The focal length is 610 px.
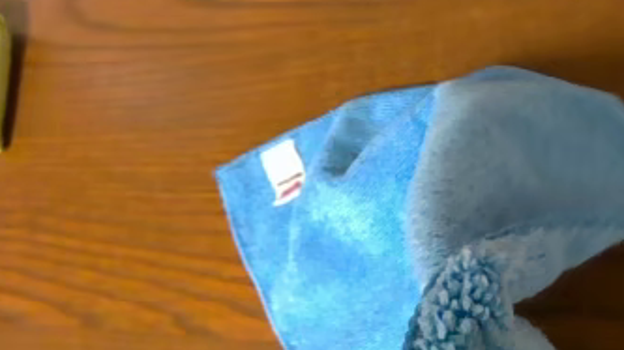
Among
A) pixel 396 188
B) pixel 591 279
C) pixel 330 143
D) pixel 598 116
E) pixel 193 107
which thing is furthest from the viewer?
pixel 193 107

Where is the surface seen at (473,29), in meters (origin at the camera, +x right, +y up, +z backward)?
(0.089, 0.081, -0.330)

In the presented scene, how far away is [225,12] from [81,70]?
0.441ft

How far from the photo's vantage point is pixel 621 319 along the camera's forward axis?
0.825 ft

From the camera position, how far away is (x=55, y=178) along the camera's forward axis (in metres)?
0.482

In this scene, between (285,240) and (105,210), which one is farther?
(105,210)

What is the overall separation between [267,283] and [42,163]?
232 millimetres

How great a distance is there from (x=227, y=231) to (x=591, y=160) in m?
0.228

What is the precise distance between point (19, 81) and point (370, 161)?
1.129 feet

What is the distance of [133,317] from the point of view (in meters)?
0.407

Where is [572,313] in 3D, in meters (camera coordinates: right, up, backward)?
(0.121, -0.064, -0.263)

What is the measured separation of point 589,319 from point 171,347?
0.815 feet

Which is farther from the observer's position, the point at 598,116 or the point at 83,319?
the point at 83,319

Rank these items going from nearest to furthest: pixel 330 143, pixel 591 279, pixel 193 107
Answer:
pixel 591 279 → pixel 330 143 → pixel 193 107

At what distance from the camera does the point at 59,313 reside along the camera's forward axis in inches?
17.48

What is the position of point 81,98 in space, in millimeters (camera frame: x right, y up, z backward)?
(-166, 56, -490)

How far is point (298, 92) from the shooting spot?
1.256 feet

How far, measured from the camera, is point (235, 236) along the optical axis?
375 mm

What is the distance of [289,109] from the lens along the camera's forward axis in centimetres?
38.3

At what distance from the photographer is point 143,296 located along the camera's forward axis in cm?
40.7

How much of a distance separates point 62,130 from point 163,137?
10.3 centimetres

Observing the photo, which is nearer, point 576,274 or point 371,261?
point 576,274

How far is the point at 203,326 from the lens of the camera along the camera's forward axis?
0.376 m
